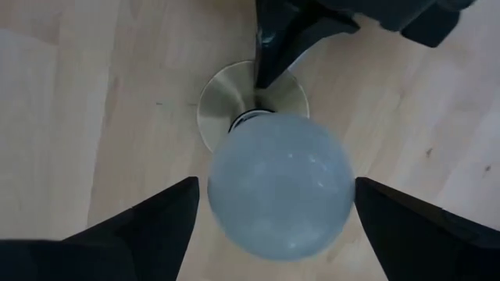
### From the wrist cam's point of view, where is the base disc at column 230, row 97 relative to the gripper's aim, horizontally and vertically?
Go 0.030 metres to the left and 0.013 metres up.

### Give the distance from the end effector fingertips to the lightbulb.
About 0.011 metres.

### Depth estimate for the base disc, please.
It's roughly 0.226 metres from the lens.

